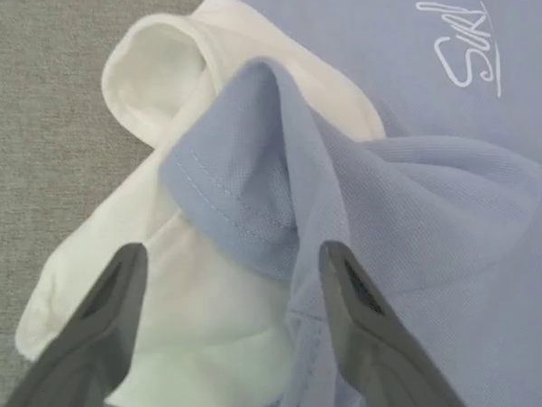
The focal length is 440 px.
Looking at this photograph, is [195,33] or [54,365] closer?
[54,365]

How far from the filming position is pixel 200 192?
0.447 ft

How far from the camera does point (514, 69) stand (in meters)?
0.242

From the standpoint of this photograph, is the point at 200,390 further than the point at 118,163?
No

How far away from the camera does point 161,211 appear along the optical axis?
143mm

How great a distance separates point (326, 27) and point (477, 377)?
16.9 cm

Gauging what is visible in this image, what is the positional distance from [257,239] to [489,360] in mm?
109

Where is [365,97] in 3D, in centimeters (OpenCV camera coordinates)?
(3.9, -4.5, 18.7)

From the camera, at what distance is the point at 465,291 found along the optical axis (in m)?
0.171

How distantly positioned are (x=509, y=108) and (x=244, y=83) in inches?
6.34

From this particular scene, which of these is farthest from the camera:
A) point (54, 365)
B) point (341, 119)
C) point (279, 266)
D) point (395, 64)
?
point (395, 64)

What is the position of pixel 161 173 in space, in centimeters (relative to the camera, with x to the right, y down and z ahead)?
(-3.5, -0.9, 14.0)

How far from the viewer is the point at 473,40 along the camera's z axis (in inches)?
9.23

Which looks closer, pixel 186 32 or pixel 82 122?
pixel 186 32

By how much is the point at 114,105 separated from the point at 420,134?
134mm

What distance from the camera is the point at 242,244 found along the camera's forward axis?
136 millimetres

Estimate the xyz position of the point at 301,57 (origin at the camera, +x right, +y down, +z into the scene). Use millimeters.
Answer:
(12, -61, 184)

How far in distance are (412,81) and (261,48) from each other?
8.5 centimetres

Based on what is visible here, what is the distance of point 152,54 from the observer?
159mm

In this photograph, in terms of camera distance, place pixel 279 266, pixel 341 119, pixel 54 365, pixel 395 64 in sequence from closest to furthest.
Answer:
pixel 54 365, pixel 279 266, pixel 341 119, pixel 395 64

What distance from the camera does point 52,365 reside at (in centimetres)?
7.0

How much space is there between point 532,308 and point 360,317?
140mm

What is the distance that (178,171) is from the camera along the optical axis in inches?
5.42
